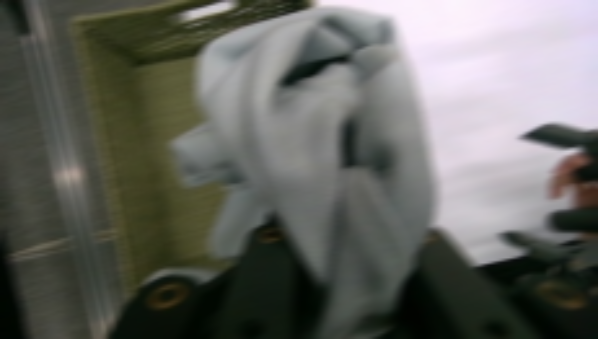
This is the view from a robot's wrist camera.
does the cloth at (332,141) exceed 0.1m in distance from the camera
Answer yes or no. no
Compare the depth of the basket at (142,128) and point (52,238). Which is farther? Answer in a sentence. Point (52,238) is further.
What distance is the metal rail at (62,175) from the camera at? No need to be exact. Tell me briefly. Maybe 1.07m.
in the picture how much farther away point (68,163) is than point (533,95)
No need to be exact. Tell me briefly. About 0.63m.
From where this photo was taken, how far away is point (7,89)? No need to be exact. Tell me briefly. Somewhere near 1.07m.
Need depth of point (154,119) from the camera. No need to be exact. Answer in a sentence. I'd estimate 0.43m.
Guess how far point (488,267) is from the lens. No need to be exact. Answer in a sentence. I'd estimate 0.45m.
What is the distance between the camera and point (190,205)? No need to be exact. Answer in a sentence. It's 0.43m away.
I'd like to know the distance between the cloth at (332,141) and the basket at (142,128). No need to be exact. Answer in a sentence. They're about 0.41m apart.
